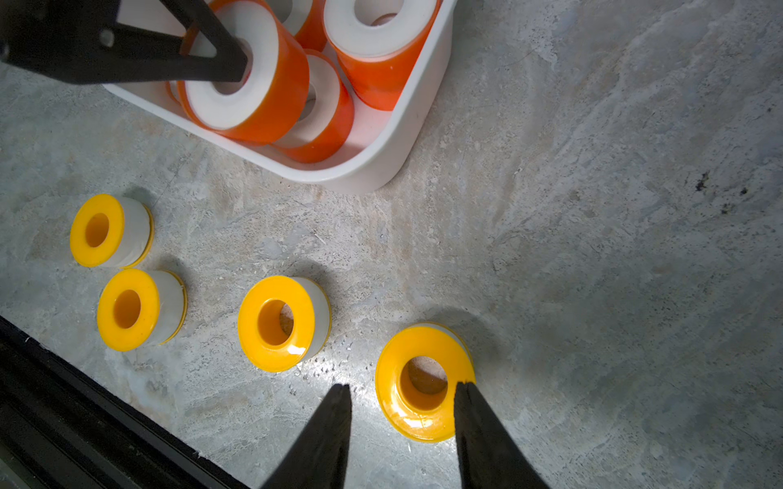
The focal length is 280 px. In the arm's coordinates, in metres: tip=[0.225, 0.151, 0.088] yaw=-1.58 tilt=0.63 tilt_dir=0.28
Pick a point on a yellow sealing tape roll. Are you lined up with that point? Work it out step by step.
Yellow sealing tape roll: at (420, 413)
Where the gripper would land if lowered vertically: (420, 353)
Gap right in the picture ~ -0.001 m
Gap up in the picture ~ -0.030 m
Picture right, in the arm's axes = (cos(yaw), sin(yaw)) = (cos(-1.58), sin(-1.58)) = (-0.009, -1.000)
Picture up, in the arm's axes = (-sin(yaw), cos(yaw)) = (1.000, -0.009)
Move = gap right * picture right + gap up * picture up = -0.001 * (-0.009, -1.000) + (-0.030) * (1.000, -0.009) = (-0.030, 0.001) m
Target = tip + move = (0.225, 0.151) + (-0.030, 0.001) = (0.195, 0.152) m
Distance to move = sqrt((-0.030)**2 + 0.001**2) = 0.030 m
Lined up (within 0.02 m)? 0.030 >= 0.02, so no
